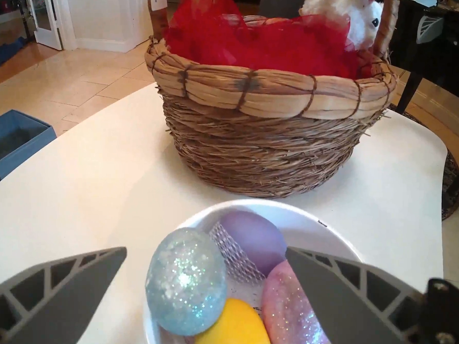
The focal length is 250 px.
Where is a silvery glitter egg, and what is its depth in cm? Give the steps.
Location: (186, 276)
Edges: (182, 228), (189, 335)
Size in the image = sqrt((189 - 182)**2 + (335 - 228)**2) = 107 px
Physical size ~ 5.1 cm
Distance from the camera = focal length * physical size / size in the image = 250 * 5.1 / 107 = 11.9 cm
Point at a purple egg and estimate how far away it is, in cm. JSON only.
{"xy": [259, 239], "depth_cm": 15.8}
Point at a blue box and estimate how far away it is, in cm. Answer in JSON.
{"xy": [14, 136], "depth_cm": 123.6}
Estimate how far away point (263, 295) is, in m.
0.137
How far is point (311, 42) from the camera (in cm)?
25.4
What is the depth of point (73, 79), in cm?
224.1
